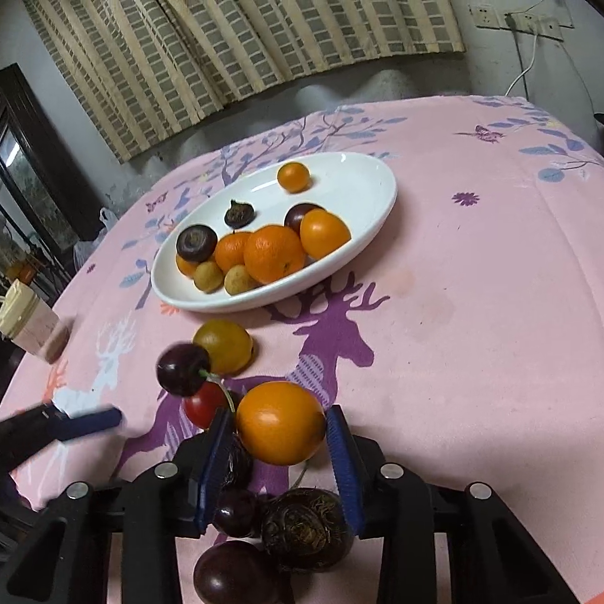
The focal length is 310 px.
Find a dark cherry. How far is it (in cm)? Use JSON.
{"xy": [182, 368], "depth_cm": 14.5}
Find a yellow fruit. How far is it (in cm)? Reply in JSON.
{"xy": [224, 346], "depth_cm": 19.3}
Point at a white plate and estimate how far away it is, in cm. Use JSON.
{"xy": [377, 218], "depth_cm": 19.3}
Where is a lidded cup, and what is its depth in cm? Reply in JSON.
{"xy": [29, 322], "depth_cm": 32.0}
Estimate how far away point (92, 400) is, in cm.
26.4
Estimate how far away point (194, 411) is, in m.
0.175
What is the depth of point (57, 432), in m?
0.160
